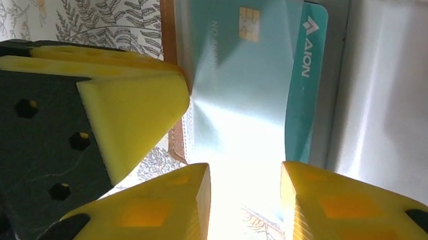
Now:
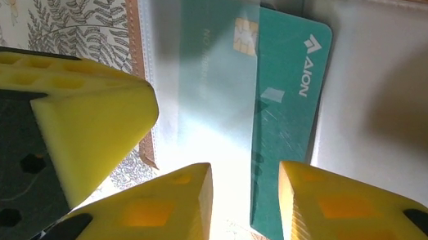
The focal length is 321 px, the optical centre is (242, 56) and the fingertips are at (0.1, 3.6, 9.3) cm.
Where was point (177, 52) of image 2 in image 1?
[214, 53]
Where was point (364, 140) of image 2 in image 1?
[410, 142]
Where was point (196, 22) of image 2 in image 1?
[233, 22]
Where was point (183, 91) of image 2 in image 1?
[217, 90]
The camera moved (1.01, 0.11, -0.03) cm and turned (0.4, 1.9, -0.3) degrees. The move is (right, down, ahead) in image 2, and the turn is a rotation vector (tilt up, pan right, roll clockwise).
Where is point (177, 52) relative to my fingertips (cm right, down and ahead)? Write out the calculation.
Match in image 1: (214, 53)
Lens distortion: small
With the camera's turn undone = (214, 53) rotated by (-0.4, -1.9, 0.3) degrees = (203, 55)
Parallax in x = 203 − 177 = 26 px
Pixels from centre = 203 − 242 = -39 px
Depth = (focal length × move right − pixels from centre × move ahead) / parallax = (321 × 1.01 − (-39) × (-0.03)) / 26 = (324.21 − 1.17) / 26 = 323.04 / 26 = 12.4 cm
Right of the camera = (x − centre x) × depth / focal length = (177 − 242) × 12.4 / 321 = -2.5 cm
Down from the camera = (y − centre y) × depth / focal length = (52 − 56) × 12.4 / 321 = -0.2 cm
From the fingertips = (right, down, depth) − fingertips = (-2.5, -0.2, 12.4) − (0.1, 3.6, 9.3) = (-2.6, -3.8, 3.1) cm
Between the fingers? no
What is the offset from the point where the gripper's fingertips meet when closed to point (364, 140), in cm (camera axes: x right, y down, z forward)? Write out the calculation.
Match in image 1: (410, 142)
Lens distortion: small
With the camera's turn undone = (410, 142) rotated by (-0.4, -1.9, 0.3) degrees = (397, 144)
Parallax in x = 397 − 364 = 33 px
Pixels from centre = 397 − 242 = 155 px
Depth = (focal length × move right − pixels from centre × move ahead) / parallax = (321 × 1.01 − 155 × (-0.03)) / 33 = (324.21 − (-4.65)) / 33 = 328.86 / 33 = 10.0 cm
Right of the camera = (x − centre x) × depth / focal length = (364 − 242) × 10.0 / 321 = 3.8 cm
Down from the camera = (y − centre y) × depth / focal length = (140 − 56) × 10.0 / 321 = 2.6 cm
From the fingertips = (right, down, depth) − fingertips = (3.8, 2.6, 10.0) − (0.1, 3.6, 9.3) = (3.7, -1.0, 0.7) cm
Between the fingers? maybe
